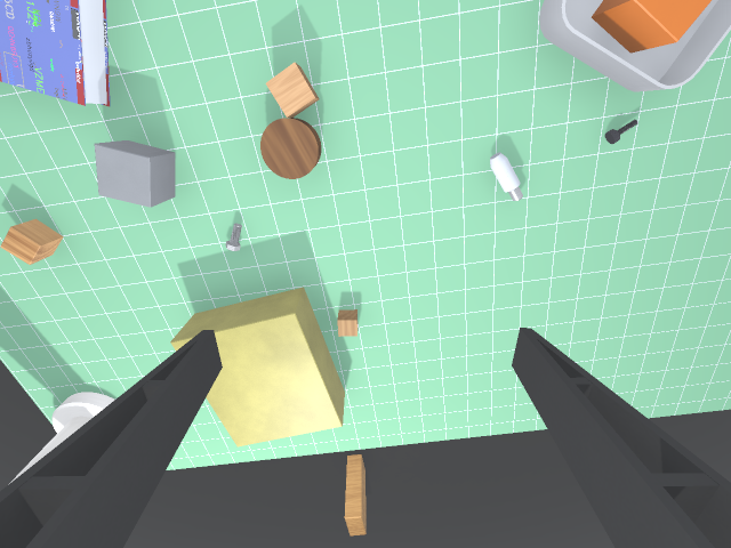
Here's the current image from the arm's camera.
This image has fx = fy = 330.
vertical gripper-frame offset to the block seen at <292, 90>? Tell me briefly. That's 8.7 cm up, gripper frame.
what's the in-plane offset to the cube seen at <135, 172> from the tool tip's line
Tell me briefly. You'd go 18.8 cm left and 2.7 cm up.
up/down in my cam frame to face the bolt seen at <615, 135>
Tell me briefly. Up, in its own frame.
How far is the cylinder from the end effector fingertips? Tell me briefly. 22.6 cm, roughly.
